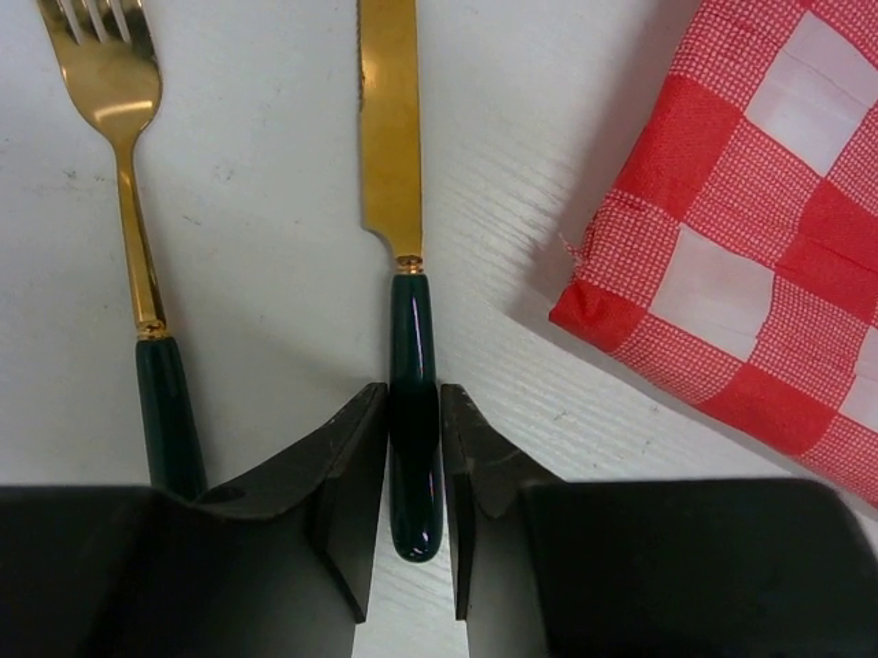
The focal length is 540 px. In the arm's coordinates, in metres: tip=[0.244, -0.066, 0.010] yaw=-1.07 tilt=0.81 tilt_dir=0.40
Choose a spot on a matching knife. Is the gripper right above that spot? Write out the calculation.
Matching knife: pixel (388, 21)
Going straight down, the gripper lands at: (421, 395)
Offset right in the picture ≈ -0.008 m
Offset up in the picture ≈ 0.099 m
Picture right, in the arm's axes = (cos(yaw), sin(yaw)) = (cos(-1.07), sin(-1.07)) = (0.480, -0.877)
Picture up, in the arm's axes = (-sin(yaw), cos(yaw)) = (0.877, 0.480)
Move = offset right * picture right + offset up * picture up = -0.008 * (0.480, -0.877) + 0.099 * (0.877, 0.480) = (0.083, 0.055) m
New position = tip + move = (0.244, -0.066) + (0.083, 0.055) = (0.327, -0.011) m
Distance to move = sqrt(0.083^2 + 0.055^2) = 0.100 m
Lined up (within 0.02 m)? 0.100 >= 0.02, so no
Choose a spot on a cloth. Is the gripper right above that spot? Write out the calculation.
Cloth: pixel (727, 273)
Going straight down, the gripper lands at: (421, 395)
Offset right in the picture ≈ 0.077 m
Offset up in the picture ≈ 0.033 m
Picture right, in the arm's axes = (cos(yaw), sin(yaw)) = (cos(-1.07), sin(-1.07)) = (0.480, -0.877)
Picture up, in the arm's axes = (-sin(yaw), cos(yaw)) = (0.877, 0.480)
Move = offset right * picture right + offset up * picture up = 0.077 * (0.480, -0.877) + 0.033 * (0.877, 0.480) = (0.066, -0.052) m
New position = tip + move = (0.244, -0.066) + (0.066, -0.052) = (0.310, -0.118) m
Distance to move = sqrt(0.066^2 + (-0.052)^2) = 0.084 m
Lined up (within 0.02 m)? 0.084 >= 0.02, so no
